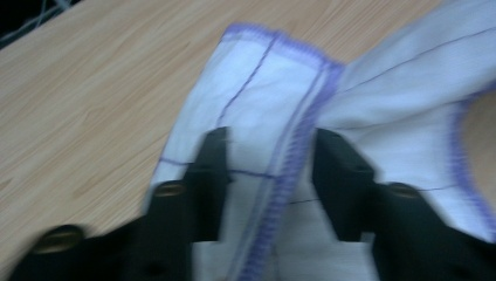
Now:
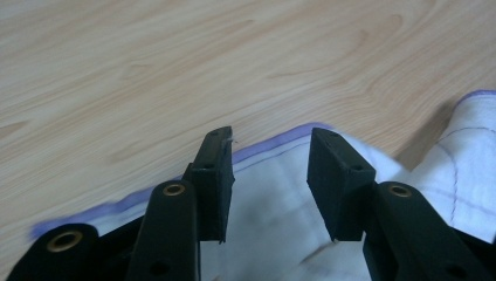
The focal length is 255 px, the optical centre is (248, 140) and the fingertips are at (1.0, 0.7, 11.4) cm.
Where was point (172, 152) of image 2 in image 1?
[124, 176]
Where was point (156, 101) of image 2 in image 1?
[110, 136]
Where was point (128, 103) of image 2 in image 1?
[87, 144]
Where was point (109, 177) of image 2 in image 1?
[75, 209]
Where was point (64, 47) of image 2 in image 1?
[40, 110]
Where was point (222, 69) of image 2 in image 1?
[165, 93]
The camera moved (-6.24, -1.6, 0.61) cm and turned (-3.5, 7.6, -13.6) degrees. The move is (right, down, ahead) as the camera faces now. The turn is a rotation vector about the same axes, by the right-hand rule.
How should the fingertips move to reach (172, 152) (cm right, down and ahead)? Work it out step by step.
Same point in image 1: (124, 176)
Lens distortion: small
Corrected for the turn = (124, 176) rotated by (3.5, -7.6, 13.6) degrees = (76, 126)
Shift in x = 76 - 172 = -96 px
Pixels from centre = 76 - 248 = -172 px
Depth = (focal length × move right - pixels from centre × move ahead) / shift = (255 × (-6.24) - (-172) × 0.61) / (-96) = (-1591.2 - (-104.92)) / (-96) = -1486.28 / (-96) = 15.5 cm
Right of the camera = (x - centre x) × depth / focal length = (172 - 248) × 15.5 / 255 = -4.6 cm
Down from the camera = (y - centre y) × depth / focal length = (152 - 140) × 15.5 / 255 = 0.7 cm
Offset = (right, down, depth) - fingertips = (-4.6, 0.7, 15.5) - (1.0, 0.7, 11.4) = (-5.6, 0.0, 4.1) cm
Would the fingertips close on that exact spot? no
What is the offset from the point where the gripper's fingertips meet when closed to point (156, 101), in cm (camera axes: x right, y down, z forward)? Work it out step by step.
Same point in image 1: (110, 136)
Lens distortion: small
Corrected for the turn = (110, 136) rotated by (3.5, -7.6, 13.6) degrees = (69, 80)
Shift in x = 69 - 156 = -87 px
Pixels from centre = 69 - 248 = -179 px
Depth = (focal length × move right - pixels from centre × move ahead) / shift = (255 × (-6.24) - (-179) × 0.61) / (-87) = (-1591.2 - (-109.19)) / (-87) = -1482.01 / (-87) = 17.0 cm
Right of the camera = (x - centre x) × depth / focal length = (156 - 248) × 17.0 / 255 = -6.1 cm
Down from the camera = (y - centre y) × depth / focal length = (101 - 140) × 17.0 / 255 = -2.6 cm
Offset = (right, down, depth) - fingertips = (-6.1, -2.6, 17.0) - (1.0, 0.7, 11.4) = (-7.1, -3.3, 5.6) cm
Would the fingertips close on that exact spot? no
